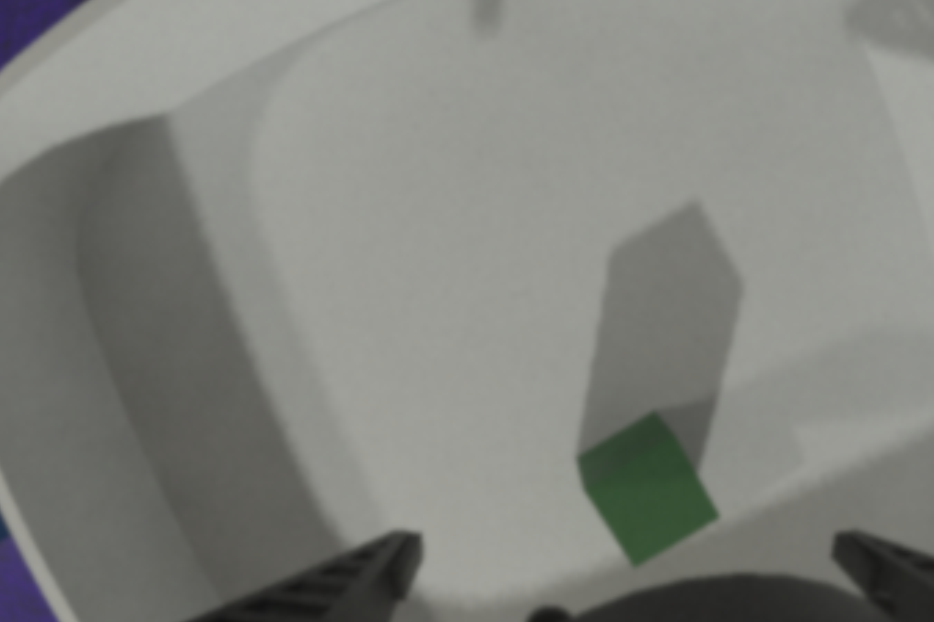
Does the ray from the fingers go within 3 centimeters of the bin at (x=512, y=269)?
nope

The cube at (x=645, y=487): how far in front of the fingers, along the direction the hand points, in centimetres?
2.7 centimeters ahead.

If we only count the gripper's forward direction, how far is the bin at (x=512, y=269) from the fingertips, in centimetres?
Roughly 5.1 centimeters.

